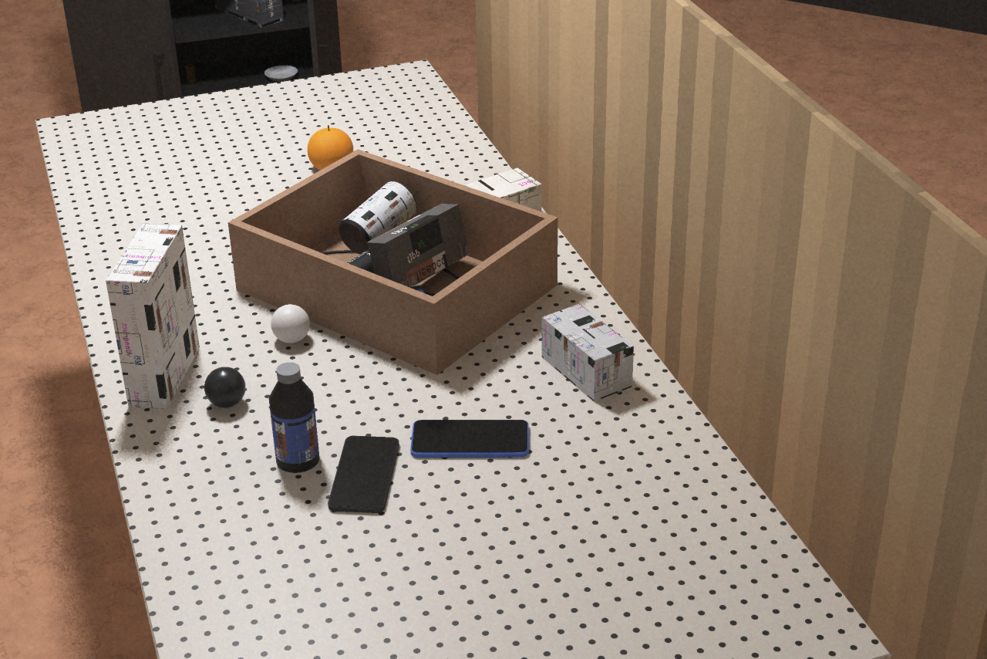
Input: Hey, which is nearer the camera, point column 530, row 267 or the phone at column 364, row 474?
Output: phone at column 364, row 474
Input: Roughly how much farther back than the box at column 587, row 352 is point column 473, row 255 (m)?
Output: 0.35
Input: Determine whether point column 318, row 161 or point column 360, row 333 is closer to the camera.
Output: point column 360, row 333
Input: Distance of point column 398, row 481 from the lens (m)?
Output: 2.02
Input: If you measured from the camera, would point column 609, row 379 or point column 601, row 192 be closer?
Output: point column 609, row 379
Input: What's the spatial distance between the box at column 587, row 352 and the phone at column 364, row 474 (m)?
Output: 0.36
